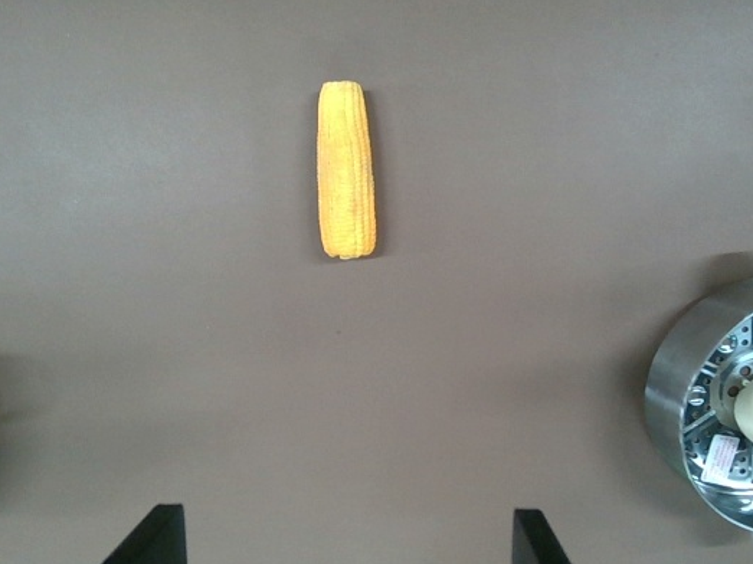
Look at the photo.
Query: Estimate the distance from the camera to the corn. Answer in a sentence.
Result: It's 48 cm away.
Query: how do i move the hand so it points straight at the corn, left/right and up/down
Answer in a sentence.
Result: Move 3 cm to the left and 17 cm up to align with the corn.
